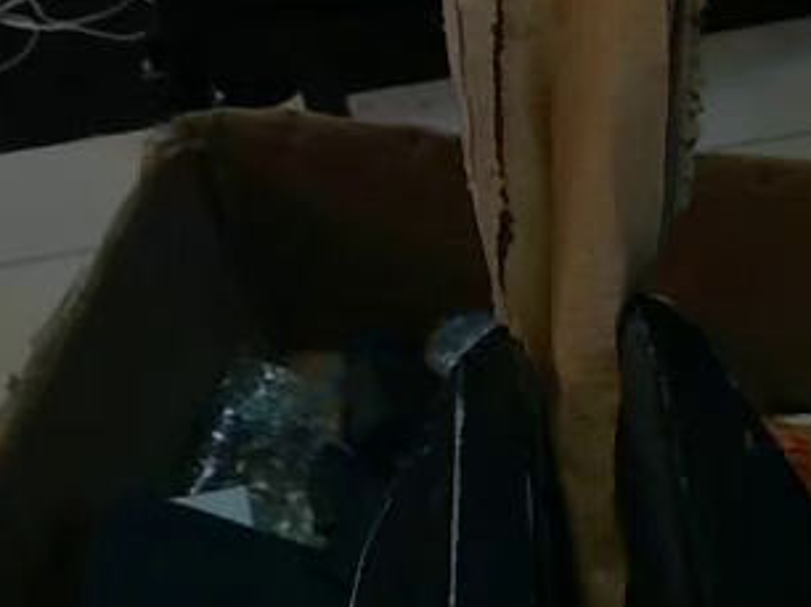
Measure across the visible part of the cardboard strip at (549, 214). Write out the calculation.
Actual size ≈ 2.3 cm
Edges: (477, 218), (683, 208)
Size in pixels = √((683 - 477)² + (218 - 208)²) = 206 px
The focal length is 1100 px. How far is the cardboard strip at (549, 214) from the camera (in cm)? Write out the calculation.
Distance from the camera = focal length × actual size / size in pixels = 1100 × 2.3 / 206 = 12.3 cm
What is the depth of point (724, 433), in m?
0.08
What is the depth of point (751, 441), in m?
0.08
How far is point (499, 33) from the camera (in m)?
0.12
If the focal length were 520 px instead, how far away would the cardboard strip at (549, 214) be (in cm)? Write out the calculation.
Distance from the camera = focal length × actual size / size in pixels = 520 × 2.3 / 206 = 5.8 cm
